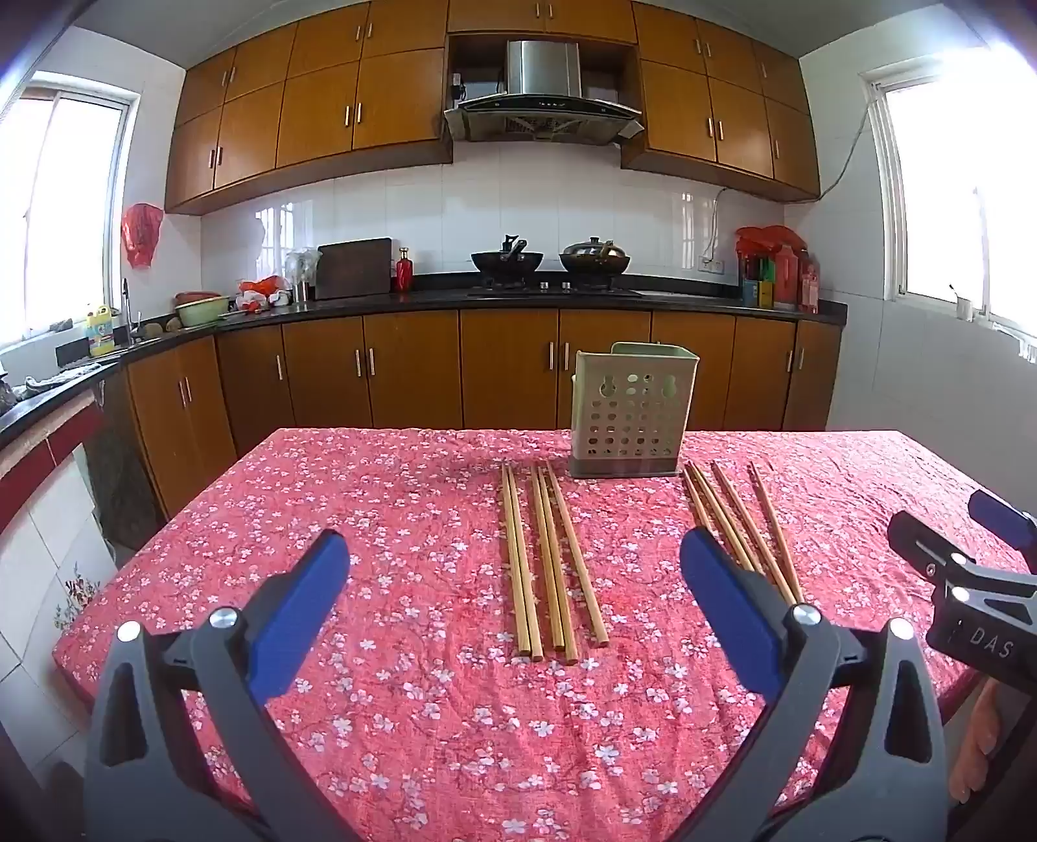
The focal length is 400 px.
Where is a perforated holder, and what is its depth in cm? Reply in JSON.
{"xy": [632, 396], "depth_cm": 39.8}
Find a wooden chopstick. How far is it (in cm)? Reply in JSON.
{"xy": [765, 498], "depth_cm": 36.8}
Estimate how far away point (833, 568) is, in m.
0.256
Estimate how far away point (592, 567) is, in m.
0.297
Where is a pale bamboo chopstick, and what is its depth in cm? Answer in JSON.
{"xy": [563, 510], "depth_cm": 36.8}
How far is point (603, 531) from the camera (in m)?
0.342
